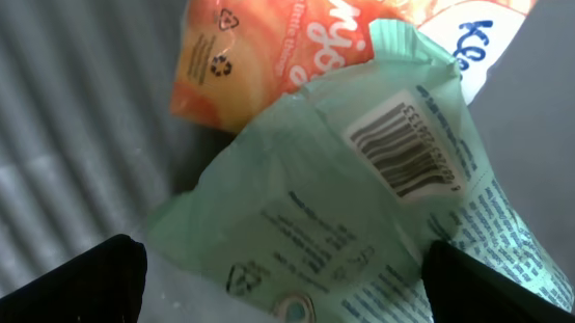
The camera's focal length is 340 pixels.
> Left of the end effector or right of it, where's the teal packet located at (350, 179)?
right
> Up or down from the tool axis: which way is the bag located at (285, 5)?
up
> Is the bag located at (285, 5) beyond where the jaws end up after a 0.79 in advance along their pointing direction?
yes
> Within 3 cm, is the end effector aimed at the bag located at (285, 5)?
no
